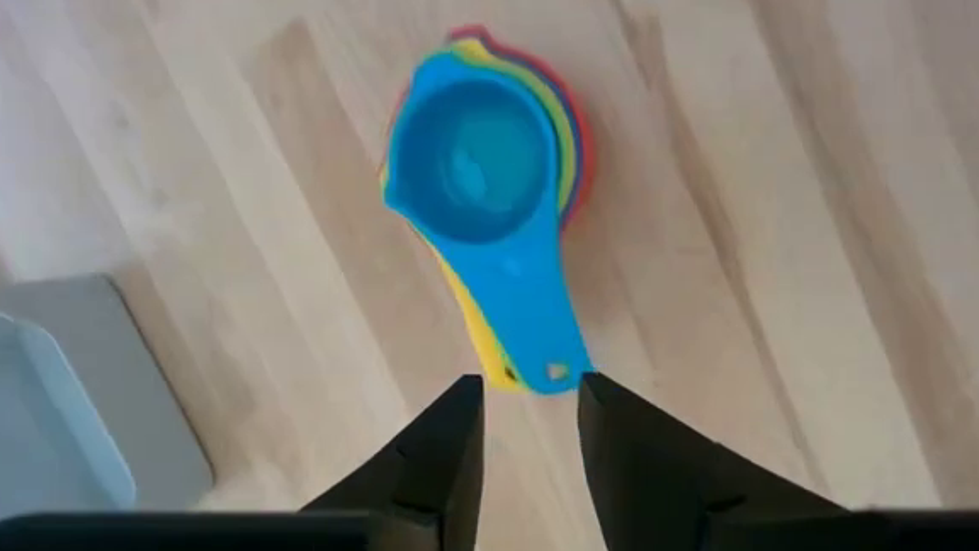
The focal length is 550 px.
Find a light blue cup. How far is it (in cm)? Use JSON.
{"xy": [478, 160], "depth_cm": 21.6}
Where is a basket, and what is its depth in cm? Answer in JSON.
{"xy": [36, 424], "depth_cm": 42.0}
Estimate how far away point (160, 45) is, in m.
0.319
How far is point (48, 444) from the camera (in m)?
0.422
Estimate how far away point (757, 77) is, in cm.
22.6
